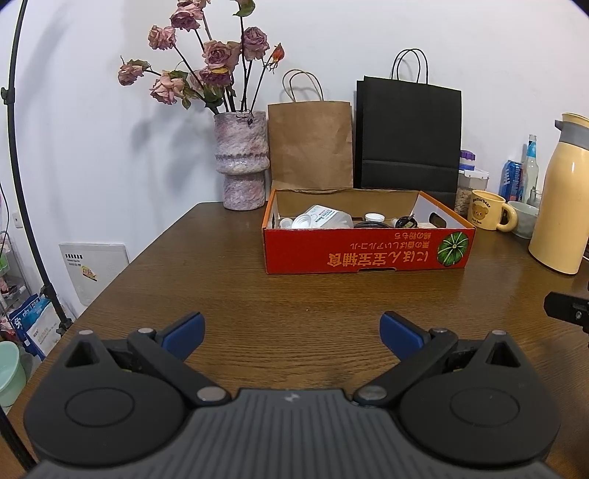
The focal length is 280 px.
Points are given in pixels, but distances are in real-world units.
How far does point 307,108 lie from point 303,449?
2.218 feet

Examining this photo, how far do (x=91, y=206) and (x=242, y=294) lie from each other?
851 millimetres

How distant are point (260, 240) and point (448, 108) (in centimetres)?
53.2

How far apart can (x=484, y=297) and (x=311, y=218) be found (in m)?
0.310

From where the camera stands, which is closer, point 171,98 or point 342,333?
point 342,333

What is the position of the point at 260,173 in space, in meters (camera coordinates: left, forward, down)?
(0.081, 0.654, -0.178)

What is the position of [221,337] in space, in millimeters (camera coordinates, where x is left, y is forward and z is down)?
(77, 277, 98)

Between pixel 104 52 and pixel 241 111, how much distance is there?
0.609 meters

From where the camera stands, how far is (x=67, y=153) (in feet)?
2.373

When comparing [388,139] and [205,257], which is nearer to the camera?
[205,257]

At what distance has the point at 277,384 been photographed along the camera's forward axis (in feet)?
0.730

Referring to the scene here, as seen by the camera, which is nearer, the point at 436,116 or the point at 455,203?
the point at 436,116

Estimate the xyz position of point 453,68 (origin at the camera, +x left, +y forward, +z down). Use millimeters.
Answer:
(-451, 556, -499)

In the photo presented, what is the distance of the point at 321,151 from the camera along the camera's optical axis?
2.075 feet

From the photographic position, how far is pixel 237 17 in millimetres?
542

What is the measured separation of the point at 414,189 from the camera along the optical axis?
0.606 metres

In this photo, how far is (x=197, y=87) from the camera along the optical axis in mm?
562

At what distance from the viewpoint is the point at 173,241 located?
1.663 feet

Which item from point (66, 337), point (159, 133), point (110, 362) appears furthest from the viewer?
point (159, 133)

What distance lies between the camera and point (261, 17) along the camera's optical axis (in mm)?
543

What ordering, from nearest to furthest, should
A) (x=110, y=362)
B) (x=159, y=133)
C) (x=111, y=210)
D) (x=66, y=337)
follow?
(x=110, y=362), (x=66, y=337), (x=159, y=133), (x=111, y=210)

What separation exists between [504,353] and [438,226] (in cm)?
45.2

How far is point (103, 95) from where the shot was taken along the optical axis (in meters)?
0.639
